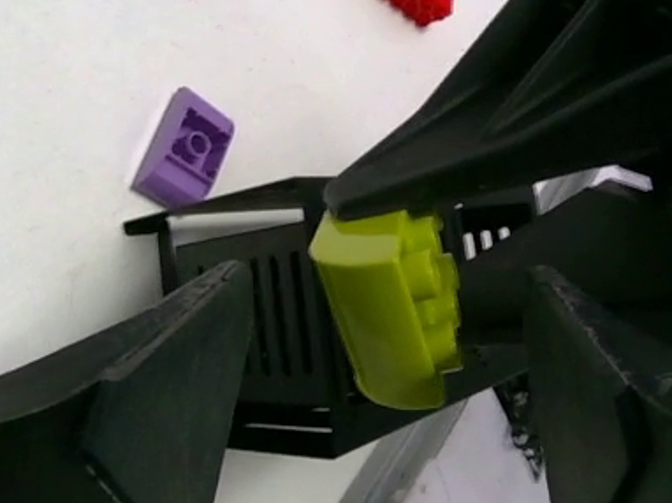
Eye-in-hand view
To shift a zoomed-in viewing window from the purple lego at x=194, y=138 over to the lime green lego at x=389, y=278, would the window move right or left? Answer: right
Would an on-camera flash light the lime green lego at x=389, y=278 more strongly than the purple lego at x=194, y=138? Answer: yes
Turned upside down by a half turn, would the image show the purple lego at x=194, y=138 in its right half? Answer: yes
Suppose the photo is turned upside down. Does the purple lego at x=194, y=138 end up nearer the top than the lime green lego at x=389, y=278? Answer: no
